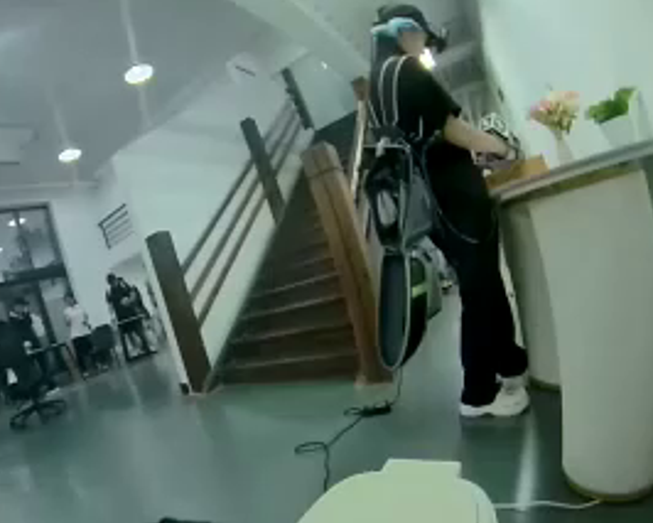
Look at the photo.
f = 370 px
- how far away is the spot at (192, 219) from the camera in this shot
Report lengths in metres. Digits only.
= 3.50
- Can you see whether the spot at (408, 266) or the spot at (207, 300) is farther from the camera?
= spot at (207, 300)
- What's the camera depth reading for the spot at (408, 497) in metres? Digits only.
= 0.43
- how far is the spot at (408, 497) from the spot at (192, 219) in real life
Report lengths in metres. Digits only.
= 3.44
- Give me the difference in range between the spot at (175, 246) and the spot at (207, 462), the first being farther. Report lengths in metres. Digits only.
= 1.68
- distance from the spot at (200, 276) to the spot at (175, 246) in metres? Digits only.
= 0.35
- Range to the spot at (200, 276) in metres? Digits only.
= 3.24
